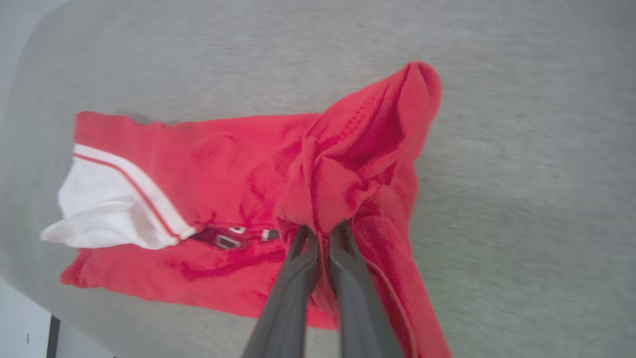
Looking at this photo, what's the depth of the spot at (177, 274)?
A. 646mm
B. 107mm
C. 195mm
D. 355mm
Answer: C.
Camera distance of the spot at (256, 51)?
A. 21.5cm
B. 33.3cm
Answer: A.
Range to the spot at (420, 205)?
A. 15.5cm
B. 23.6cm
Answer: A.
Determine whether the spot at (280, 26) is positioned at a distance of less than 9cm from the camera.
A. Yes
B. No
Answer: B.
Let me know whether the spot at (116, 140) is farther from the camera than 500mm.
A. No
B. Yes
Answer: A.
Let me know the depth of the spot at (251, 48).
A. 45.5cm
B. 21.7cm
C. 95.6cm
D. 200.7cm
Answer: B.
